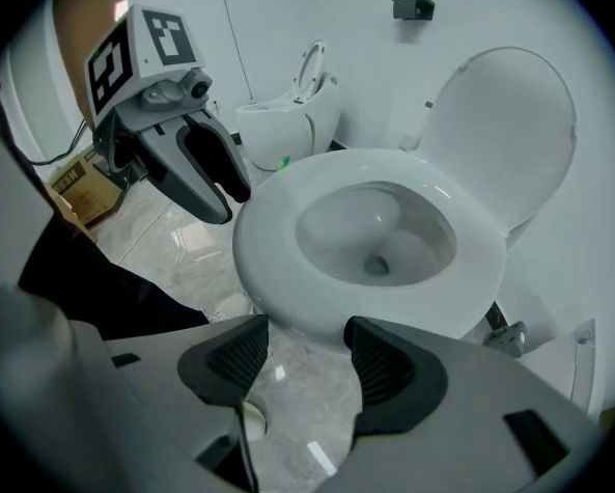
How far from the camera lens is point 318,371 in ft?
1.339

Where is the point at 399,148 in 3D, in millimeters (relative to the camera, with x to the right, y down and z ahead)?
(500, -528, 699)

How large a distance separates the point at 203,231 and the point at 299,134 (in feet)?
2.348

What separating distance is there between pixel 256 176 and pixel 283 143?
0.282m

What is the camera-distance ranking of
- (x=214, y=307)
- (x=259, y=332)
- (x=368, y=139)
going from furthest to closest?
(x=368, y=139), (x=214, y=307), (x=259, y=332)

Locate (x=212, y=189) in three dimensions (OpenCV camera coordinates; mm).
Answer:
(-81, -48, 118)

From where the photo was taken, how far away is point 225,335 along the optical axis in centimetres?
6.5

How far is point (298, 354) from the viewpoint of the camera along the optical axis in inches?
17.10

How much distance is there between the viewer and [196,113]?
11.5 cm

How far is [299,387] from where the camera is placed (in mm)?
380

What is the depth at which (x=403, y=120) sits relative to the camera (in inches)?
23.67

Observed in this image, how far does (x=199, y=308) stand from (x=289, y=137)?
0.920m

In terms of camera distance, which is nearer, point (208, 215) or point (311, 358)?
point (208, 215)

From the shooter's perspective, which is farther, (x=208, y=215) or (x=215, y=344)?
(x=208, y=215)

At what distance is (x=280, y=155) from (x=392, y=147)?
658 mm

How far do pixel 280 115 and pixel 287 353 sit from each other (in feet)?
3.366

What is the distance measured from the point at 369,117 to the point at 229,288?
1.186 metres

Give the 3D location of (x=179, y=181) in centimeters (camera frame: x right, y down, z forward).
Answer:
(-9.6, -4.9, 9.4)

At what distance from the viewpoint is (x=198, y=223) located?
691mm

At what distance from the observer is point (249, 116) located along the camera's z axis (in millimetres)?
657

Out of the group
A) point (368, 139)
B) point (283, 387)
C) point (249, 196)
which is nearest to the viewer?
point (249, 196)

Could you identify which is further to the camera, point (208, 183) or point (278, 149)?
point (278, 149)

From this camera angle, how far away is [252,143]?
801mm
